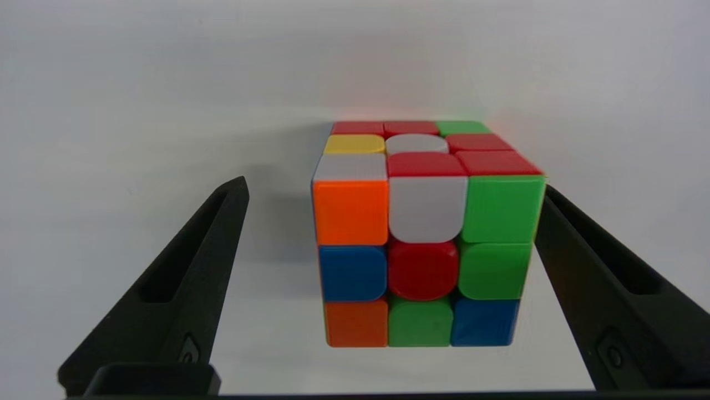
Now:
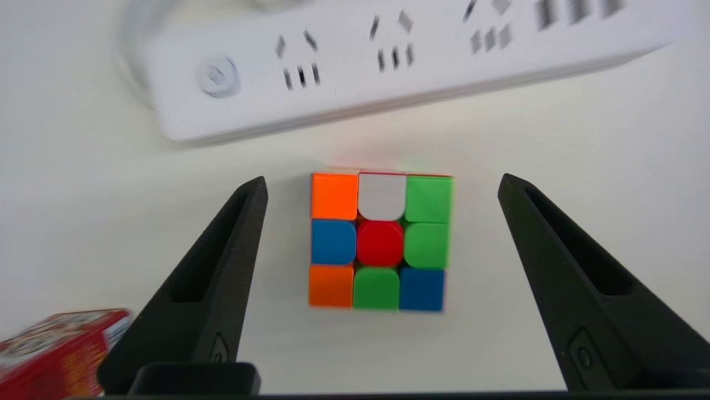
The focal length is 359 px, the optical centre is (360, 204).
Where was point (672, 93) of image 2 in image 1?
out of view
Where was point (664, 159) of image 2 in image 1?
out of view
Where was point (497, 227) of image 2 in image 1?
out of view
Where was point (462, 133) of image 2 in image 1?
out of view
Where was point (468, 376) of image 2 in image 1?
[577, 18]
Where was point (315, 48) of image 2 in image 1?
out of view
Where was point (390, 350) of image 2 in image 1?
out of view
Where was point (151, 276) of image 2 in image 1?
out of view
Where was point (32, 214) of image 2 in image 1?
out of view
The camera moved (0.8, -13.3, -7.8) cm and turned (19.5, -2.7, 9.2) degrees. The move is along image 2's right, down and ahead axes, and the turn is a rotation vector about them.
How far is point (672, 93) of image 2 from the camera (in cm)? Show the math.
Match in image 1: out of view, so can't triangulate
Depth by eye ~ 19.4 cm
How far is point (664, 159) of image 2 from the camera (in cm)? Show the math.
Match in image 1: out of view, so can't triangulate
Depth by eye ~ 19.7 cm
